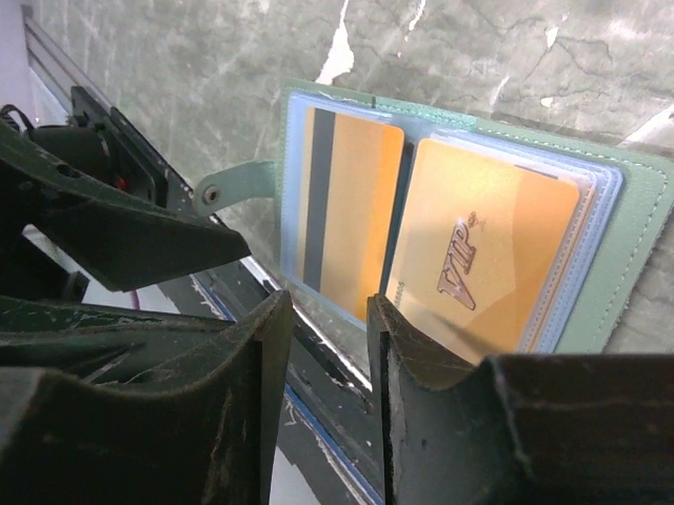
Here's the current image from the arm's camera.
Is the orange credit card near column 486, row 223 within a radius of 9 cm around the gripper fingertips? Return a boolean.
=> true
